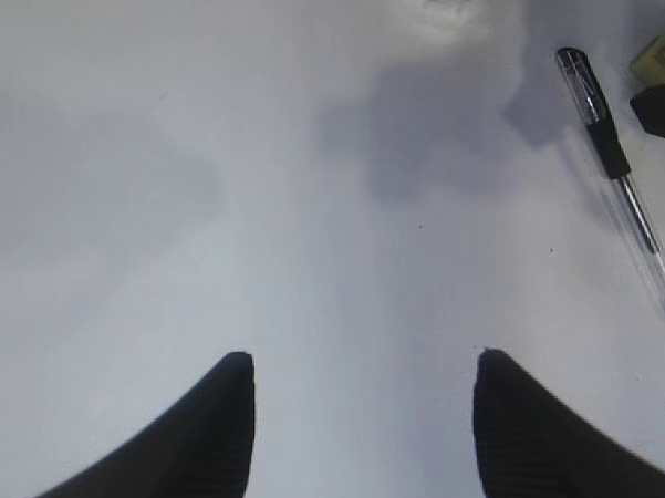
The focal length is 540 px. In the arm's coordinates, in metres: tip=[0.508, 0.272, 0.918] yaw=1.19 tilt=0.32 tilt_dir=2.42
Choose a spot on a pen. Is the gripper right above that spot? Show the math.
Pen: pixel (591, 104)
Going straight down, the gripper lands at: (327, 292)
Gap right in the image: about 0.127 m
Gap up in the image: about 0.092 m
Image right, in the arm's axes = (cos(yaw), sin(yaw)) = (cos(1.19), sin(1.19)) = (0.372, 0.928)
Image up, in the arm's axes = (-sin(yaw), cos(yaw)) = (-0.928, 0.372)
Move = gap right * image right + gap up * image up = 0.127 * (0.372, 0.928) + 0.092 * (-0.928, 0.372) = (-0.038, 0.152) m
Target = tip + move = (0.508, 0.272) + (-0.038, 0.152) = (0.470, 0.424) m
Distance to move = sqrt((-0.038)^2 + 0.152^2) = 0.157 m
Lined up (within 0.02 m)? 0.157 >= 0.02, so no
